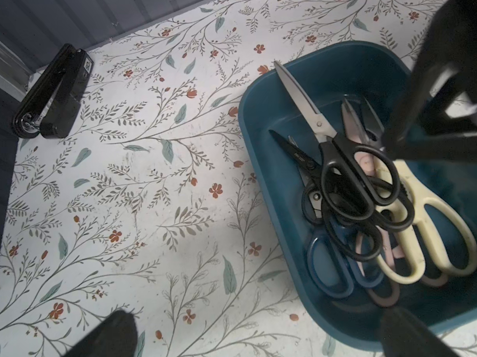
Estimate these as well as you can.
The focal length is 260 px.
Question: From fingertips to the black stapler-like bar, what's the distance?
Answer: 17.4 in in a straight line.

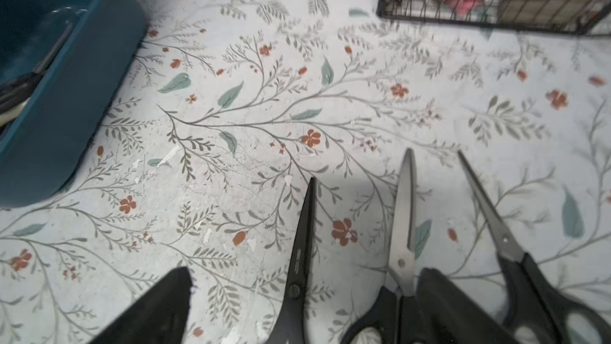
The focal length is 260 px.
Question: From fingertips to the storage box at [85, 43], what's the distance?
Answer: 10.2 in in a straight line.

